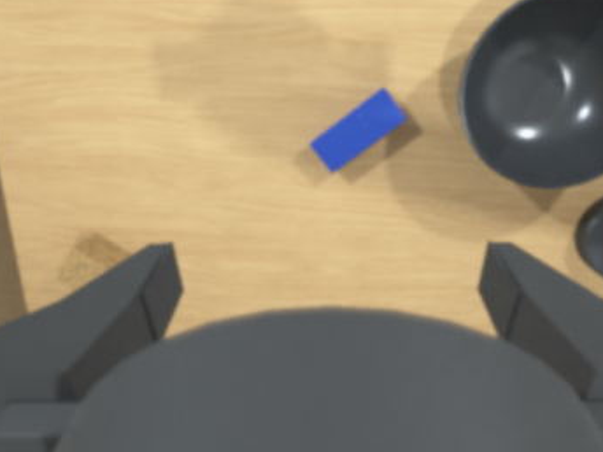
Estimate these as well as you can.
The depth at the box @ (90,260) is 43.7 cm.
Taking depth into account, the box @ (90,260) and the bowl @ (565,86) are 48.1 cm apart.
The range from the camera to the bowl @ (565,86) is 35.5 cm.
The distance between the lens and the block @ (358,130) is 37.7 cm.
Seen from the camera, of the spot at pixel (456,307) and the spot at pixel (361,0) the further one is the spot at pixel (456,307).
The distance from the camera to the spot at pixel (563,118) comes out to 36.2 cm.
